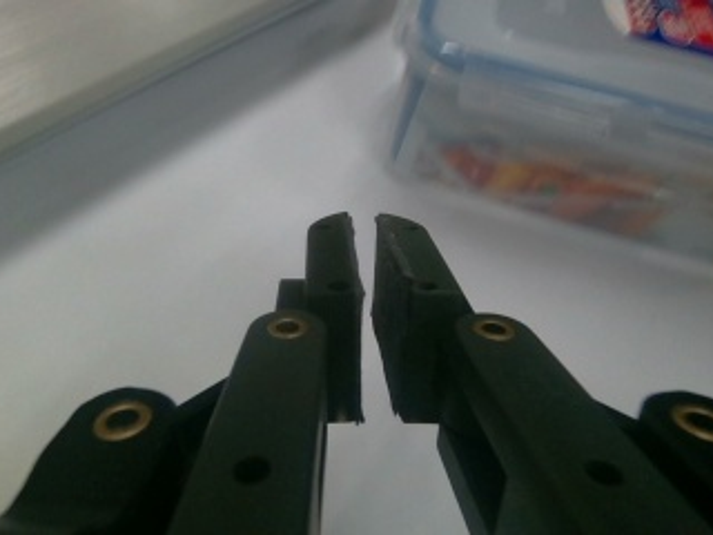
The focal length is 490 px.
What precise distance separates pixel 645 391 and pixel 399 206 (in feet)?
0.379

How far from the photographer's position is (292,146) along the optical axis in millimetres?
215

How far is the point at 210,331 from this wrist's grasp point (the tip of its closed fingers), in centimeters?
7.5

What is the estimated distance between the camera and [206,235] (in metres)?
0.181

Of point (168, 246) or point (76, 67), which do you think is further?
point (76, 67)

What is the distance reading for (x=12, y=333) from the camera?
5.81 inches

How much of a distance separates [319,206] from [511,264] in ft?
0.270

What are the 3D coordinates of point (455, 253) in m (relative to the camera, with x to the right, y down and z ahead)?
(0.040, -0.006, 0.199)

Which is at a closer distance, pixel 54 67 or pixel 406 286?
pixel 406 286

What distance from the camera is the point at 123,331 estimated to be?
0.509 feet

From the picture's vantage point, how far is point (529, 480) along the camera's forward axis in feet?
0.178

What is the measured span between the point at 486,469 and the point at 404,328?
2.7 centimetres

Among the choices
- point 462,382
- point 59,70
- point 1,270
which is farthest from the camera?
point 59,70

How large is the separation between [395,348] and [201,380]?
0.086 meters

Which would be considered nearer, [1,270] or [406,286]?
[406,286]

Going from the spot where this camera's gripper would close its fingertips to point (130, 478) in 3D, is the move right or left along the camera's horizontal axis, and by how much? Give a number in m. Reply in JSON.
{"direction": "left", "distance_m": 0.028}

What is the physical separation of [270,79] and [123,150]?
0.268 feet

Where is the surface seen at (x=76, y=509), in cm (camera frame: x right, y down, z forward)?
(-2.8, 2.4, 4.7)

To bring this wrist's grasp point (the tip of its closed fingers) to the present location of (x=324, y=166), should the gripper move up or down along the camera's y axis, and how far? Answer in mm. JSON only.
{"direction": "up", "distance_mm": 47}

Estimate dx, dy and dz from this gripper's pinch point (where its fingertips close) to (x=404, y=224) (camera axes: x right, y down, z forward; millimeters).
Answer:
(8, -12, 4)

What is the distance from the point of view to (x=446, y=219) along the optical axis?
209 millimetres

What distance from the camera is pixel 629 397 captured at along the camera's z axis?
17.8 cm

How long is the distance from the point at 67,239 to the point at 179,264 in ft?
0.135

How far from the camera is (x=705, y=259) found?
22.5 cm

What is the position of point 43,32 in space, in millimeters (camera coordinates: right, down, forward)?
(-140, -105, 207)

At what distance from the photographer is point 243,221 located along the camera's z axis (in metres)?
0.188

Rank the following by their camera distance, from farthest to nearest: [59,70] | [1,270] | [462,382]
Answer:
[59,70] > [1,270] > [462,382]
